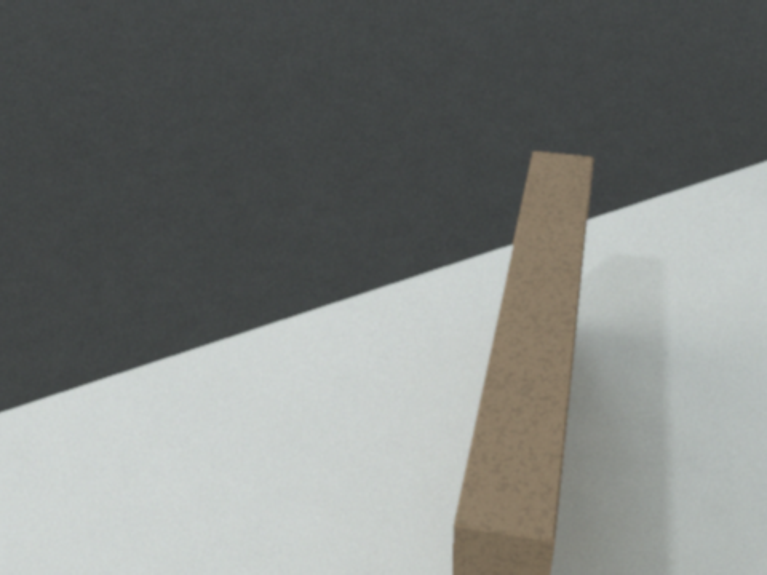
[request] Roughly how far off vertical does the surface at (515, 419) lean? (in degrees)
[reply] 90°
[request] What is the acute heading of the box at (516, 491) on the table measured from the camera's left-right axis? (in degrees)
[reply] 76°
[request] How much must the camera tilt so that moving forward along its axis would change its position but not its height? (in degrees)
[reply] 39°
